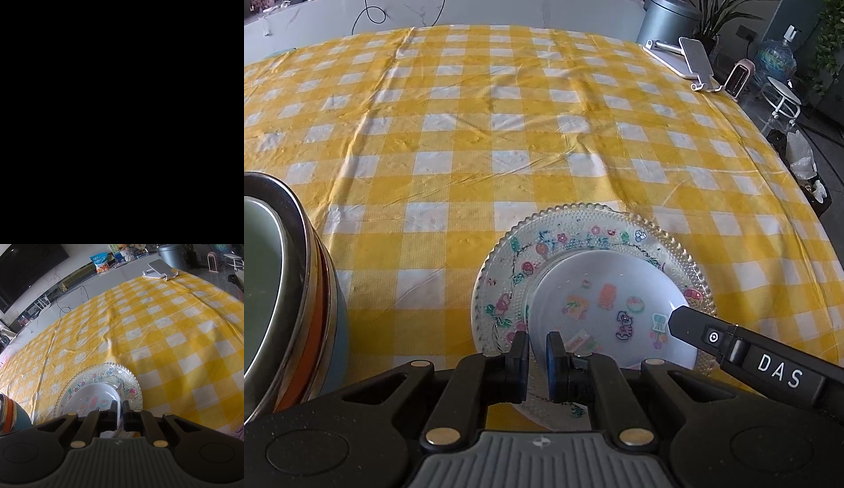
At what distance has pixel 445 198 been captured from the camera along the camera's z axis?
0.770 ft

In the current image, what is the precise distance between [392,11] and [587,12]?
0.899 meters

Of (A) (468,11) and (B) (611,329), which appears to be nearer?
(B) (611,329)

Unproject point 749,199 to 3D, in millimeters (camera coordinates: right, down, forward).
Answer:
(223, -51, 307)

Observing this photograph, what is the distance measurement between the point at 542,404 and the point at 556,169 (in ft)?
0.614

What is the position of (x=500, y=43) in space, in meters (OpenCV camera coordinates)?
(-0.061, -0.288, 0.408)

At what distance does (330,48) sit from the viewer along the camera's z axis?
0.372 m

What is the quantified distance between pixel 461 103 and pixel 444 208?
0.142 meters

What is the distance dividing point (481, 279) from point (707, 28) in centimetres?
198.6

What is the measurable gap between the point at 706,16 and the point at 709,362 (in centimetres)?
190.3

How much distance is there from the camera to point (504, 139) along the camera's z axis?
0.927 feet

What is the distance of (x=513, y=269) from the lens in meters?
0.195

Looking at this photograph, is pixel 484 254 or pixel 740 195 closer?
pixel 484 254

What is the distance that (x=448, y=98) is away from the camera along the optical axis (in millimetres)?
309

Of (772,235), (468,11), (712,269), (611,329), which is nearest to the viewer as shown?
(611,329)

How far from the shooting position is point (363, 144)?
0.839ft

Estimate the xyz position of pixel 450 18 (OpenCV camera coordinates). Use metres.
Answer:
(-0.412, -1.027, 1.191)

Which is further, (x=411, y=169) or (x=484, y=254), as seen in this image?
(x=411, y=169)

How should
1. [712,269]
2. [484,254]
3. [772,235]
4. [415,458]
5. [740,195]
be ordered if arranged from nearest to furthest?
[415,458] → [484,254] → [712,269] → [772,235] → [740,195]

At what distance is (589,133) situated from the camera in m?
0.309

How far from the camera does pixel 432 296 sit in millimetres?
192

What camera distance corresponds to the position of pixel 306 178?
0.226 m

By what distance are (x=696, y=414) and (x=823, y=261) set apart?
1.214 feet
